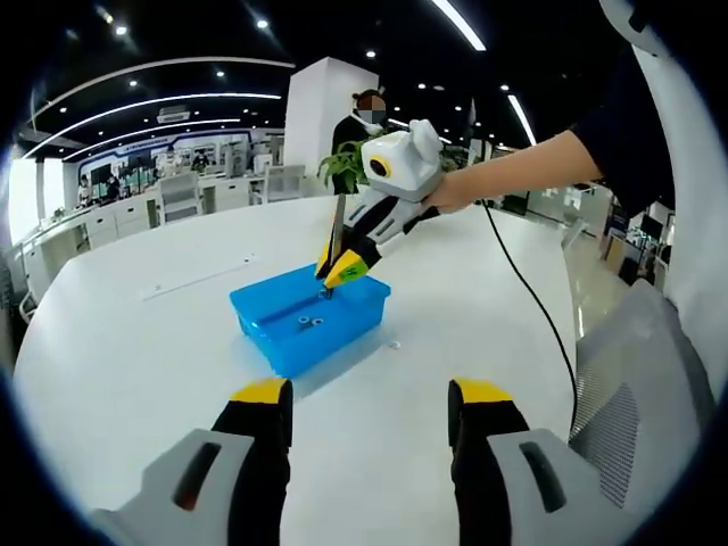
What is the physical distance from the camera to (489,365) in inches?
9.87

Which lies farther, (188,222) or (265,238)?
(188,222)

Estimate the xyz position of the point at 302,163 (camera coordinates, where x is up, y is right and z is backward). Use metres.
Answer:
(1.625, -0.984, -3.172)

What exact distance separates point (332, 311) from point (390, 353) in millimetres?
106

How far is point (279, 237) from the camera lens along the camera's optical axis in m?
0.594

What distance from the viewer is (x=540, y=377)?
22.5 cm

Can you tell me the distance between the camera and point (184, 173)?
1.681 metres

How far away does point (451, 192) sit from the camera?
26.2 cm

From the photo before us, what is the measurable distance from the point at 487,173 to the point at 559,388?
0.284 metres

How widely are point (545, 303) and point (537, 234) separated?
2.760 feet

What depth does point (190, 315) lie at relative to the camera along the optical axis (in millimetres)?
276

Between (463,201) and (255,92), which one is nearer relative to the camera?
(463,201)

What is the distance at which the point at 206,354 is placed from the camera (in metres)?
0.222

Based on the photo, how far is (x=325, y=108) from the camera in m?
2.694

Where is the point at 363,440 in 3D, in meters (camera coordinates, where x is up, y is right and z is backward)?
(-0.139, -0.005, -0.166)

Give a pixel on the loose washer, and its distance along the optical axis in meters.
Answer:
[394,344], 0.283 meters

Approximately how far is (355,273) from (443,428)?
17.7cm

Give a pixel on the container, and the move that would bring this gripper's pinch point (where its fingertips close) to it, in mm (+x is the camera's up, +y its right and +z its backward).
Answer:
[307, 319], offset (0, -83, -187)

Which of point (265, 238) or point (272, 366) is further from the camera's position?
point (265, 238)
